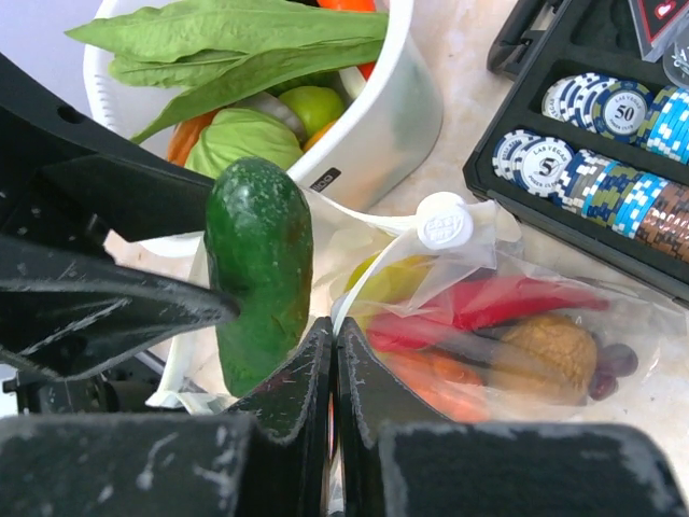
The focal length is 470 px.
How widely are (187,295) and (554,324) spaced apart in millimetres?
224

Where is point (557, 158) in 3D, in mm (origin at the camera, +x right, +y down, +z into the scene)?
(144, -67, 313)

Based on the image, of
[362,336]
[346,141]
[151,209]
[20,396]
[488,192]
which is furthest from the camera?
[20,396]

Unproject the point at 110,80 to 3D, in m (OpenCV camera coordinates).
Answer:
(-0.236, -0.179, 0.469)

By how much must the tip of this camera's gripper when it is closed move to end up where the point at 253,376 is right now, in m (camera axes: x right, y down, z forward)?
(-0.034, 0.026, 0.040)

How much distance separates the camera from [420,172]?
42.0 centimetres

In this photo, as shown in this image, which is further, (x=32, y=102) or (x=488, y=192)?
(x=488, y=192)

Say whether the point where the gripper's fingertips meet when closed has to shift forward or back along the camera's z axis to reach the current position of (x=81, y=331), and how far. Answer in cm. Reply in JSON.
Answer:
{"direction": "forward", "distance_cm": 2.8}

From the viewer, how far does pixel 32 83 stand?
0.558 feet

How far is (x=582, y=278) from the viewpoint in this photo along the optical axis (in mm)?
334

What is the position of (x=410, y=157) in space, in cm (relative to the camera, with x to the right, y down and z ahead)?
(5.6, -8.4, 39.1)

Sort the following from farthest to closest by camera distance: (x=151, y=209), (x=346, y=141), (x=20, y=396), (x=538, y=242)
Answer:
1. (x=20, y=396)
2. (x=538, y=242)
3. (x=346, y=141)
4. (x=151, y=209)

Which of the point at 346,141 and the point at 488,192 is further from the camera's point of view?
the point at 488,192

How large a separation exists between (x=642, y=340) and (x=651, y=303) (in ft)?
0.089

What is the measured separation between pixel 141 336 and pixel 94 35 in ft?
1.048

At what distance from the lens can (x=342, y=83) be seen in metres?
0.431

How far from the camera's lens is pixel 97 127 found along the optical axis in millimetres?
178

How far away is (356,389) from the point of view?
0.289 feet

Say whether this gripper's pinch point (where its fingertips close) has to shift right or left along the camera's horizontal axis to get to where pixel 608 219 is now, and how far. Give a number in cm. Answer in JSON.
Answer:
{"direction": "right", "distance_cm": 16.3}

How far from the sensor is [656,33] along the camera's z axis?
0.960 ft

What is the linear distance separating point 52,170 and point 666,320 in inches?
14.05

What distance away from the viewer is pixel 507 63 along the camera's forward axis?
36.1 centimetres

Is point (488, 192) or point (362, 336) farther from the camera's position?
point (488, 192)

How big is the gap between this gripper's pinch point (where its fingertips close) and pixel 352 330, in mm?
21

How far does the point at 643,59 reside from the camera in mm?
295

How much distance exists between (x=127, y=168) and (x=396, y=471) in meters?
0.176

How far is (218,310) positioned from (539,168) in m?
0.248
